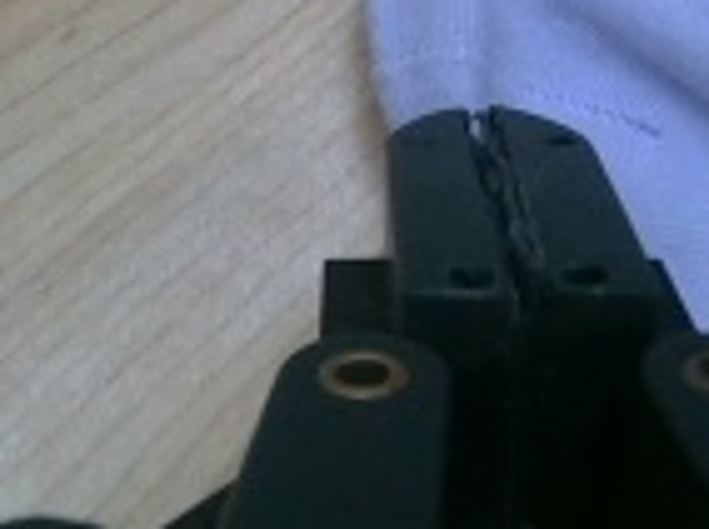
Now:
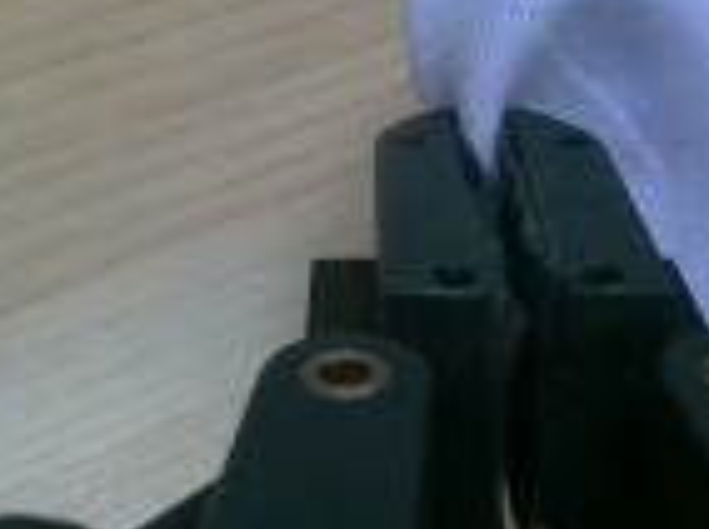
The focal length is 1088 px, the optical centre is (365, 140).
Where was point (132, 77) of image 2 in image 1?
out of view
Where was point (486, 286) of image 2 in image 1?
on the gripper
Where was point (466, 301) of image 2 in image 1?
on the gripper
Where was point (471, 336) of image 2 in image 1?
on the gripper
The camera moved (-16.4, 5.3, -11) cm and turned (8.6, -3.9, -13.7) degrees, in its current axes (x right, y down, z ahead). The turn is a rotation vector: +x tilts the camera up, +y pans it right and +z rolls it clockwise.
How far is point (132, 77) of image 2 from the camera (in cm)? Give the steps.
Match in image 1: out of view, so can't triangulate
Depth ≈ 18.2 cm
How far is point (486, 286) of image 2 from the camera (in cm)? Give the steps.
Match in image 1: it moves with the camera, so can't triangulate
Depth ≈ 8.0 cm
